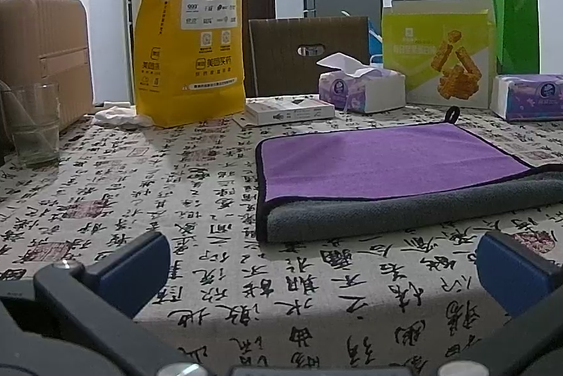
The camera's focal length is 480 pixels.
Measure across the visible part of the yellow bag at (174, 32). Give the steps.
Actual span ≈ 18.6 cm
Edges: (134, 34), (241, 31)
Span in the image = √((241 - 134)² + (34 - 31)²) = 107 px
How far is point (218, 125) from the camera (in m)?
0.770
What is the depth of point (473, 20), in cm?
79.4
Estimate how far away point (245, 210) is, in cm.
41.6
